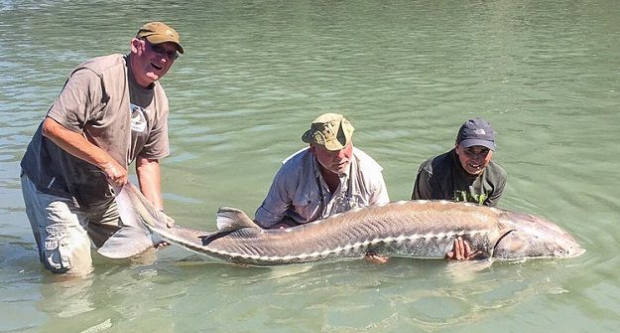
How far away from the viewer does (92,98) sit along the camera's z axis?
173 inches

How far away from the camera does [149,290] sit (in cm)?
505

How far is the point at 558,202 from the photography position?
659 cm

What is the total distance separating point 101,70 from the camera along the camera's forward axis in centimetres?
443

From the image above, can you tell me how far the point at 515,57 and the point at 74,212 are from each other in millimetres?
11553

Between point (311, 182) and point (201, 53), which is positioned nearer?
point (311, 182)

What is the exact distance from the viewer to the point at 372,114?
1019 cm

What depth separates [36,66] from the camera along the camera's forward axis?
14047 millimetres

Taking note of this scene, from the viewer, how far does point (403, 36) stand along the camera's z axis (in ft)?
60.4

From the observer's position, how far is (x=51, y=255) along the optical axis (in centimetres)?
486

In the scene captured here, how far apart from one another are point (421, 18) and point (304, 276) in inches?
724

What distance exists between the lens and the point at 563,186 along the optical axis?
6996 millimetres

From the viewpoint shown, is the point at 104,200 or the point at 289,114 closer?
the point at 104,200

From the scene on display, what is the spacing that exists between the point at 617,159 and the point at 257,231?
4701 millimetres

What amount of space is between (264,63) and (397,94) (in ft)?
13.9

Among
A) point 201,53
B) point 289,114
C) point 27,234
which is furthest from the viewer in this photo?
point 201,53

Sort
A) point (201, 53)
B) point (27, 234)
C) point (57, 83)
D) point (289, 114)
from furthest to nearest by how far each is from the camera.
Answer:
point (201, 53) > point (57, 83) > point (289, 114) > point (27, 234)

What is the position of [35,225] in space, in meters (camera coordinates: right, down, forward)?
(-1.94, 0.41, 4.91)

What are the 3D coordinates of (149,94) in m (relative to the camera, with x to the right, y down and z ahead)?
(-1.11, -0.49, 4.79)

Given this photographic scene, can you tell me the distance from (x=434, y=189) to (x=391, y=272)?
79 cm

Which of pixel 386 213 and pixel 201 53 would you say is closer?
pixel 386 213

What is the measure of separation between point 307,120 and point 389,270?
4870 millimetres

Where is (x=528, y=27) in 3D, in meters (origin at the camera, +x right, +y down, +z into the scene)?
(6.04, -3.84, 19.25)
